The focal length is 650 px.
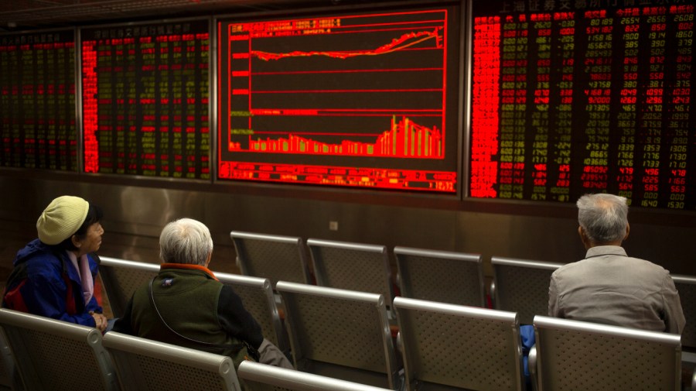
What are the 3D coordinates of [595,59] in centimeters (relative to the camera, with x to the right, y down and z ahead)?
(183, -101, 481)

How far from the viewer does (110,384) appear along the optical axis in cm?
194

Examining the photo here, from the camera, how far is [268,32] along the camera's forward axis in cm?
620

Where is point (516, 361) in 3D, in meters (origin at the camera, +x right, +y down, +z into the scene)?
(0.55, 0.54, 2.12)

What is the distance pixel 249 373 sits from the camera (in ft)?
5.15

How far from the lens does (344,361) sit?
98.5 inches

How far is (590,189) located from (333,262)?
237cm

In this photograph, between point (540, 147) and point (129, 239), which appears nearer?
point (540, 147)

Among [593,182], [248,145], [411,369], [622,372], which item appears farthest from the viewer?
[248,145]

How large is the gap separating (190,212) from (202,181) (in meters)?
0.35

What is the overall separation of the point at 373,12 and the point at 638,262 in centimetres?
397

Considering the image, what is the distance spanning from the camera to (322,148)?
6.02 meters

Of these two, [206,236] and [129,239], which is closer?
[206,236]

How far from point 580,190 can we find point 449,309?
3.20 meters

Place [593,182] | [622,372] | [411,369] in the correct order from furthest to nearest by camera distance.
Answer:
1. [593,182]
2. [411,369]
3. [622,372]

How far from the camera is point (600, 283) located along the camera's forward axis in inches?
86.9

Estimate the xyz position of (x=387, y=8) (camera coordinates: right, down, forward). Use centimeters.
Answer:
(34, -160, 560)

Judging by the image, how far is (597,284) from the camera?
221 centimetres

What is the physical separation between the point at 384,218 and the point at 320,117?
3.69 feet

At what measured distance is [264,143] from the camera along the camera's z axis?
6.31 metres

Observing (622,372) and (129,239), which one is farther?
(129,239)

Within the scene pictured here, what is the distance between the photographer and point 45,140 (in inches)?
308

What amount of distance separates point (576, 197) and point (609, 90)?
830 millimetres
